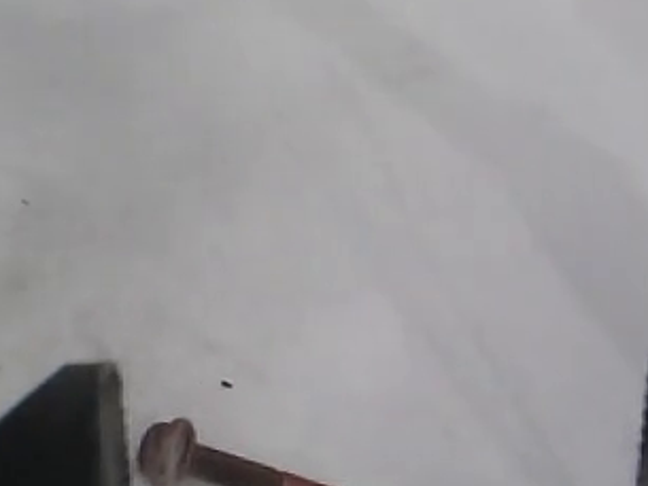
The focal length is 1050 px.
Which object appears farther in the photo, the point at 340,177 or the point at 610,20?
the point at 610,20

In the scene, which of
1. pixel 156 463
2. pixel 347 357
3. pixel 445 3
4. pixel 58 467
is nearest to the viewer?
pixel 58 467

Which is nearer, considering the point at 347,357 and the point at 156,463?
the point at 156,463

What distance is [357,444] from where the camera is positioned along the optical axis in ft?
1.200

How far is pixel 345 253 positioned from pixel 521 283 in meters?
0.101

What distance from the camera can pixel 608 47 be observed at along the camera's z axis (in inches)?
26.66

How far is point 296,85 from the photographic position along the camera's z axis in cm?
45.3

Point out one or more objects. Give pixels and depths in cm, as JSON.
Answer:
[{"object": "white cloth", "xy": [544, 1], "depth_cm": 66.3}]

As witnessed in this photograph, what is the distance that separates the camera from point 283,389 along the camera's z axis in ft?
1.177

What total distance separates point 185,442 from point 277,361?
58 mm

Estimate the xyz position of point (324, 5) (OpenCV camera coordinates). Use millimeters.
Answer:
(0, -116, 502)

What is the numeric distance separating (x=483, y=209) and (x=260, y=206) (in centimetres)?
13.3

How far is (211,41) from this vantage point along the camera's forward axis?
43.5 cm

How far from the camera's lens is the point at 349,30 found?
1.654 ft

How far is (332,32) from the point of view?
1.621ft

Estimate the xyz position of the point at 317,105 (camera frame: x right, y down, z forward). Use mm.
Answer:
(-3, -60, 455)

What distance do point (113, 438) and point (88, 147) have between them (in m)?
0.261

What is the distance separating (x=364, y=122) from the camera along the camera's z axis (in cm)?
47.0
